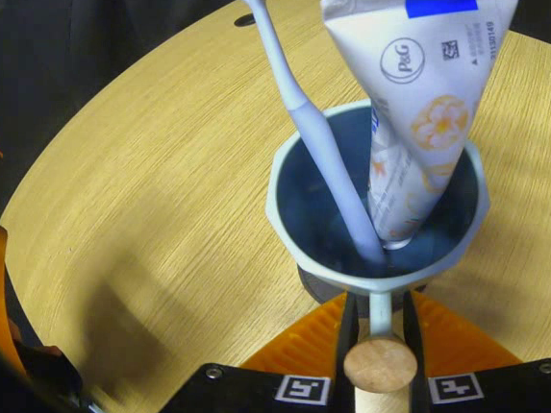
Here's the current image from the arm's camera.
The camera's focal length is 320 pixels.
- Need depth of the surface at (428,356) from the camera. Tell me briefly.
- 3.0 inches, roughly.
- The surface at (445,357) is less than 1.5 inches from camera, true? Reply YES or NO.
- NO.
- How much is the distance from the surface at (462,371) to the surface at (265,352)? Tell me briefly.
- Roughly 2.4 inches in a straight line.
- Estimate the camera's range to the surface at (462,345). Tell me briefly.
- The camera is 3.1 inches from the surface at (462,345).
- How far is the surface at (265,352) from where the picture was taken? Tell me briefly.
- About 3.8 inches from the camera.
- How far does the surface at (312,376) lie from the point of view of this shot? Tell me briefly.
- Roughly 3.0 inches from the viewpoint.
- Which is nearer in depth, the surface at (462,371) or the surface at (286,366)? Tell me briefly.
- The surface at (462,371) is the nearer one.
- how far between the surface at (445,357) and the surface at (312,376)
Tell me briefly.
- Around 1.6 inches.
